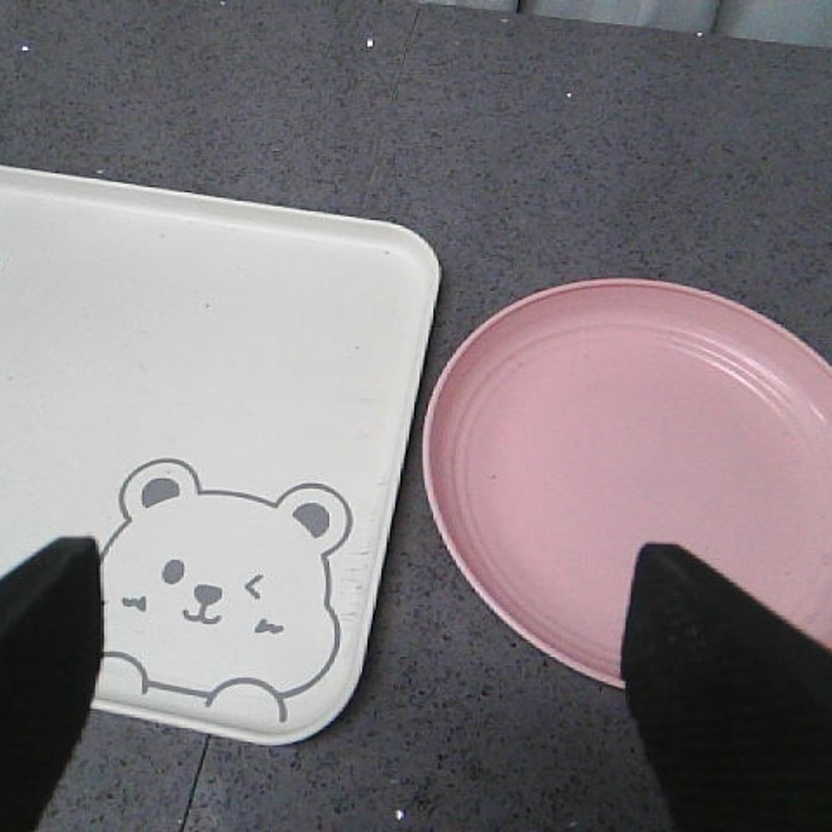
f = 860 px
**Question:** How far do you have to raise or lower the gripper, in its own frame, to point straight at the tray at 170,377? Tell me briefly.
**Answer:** It's 7.5 cm down in the gripper's frame.

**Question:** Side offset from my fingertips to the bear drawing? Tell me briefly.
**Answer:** Should be 6.4 cm left.

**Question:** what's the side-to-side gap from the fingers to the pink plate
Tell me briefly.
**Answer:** Best guess: 11.7 cm right.

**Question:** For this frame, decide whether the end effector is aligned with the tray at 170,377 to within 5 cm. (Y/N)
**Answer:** N

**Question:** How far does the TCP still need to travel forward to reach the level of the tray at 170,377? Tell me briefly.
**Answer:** That'd be 29.4 cm.

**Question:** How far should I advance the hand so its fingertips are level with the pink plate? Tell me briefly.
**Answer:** About 27.2 cm along the axis.

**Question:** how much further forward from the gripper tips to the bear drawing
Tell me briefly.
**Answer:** 21.2 cm along the approach axis.

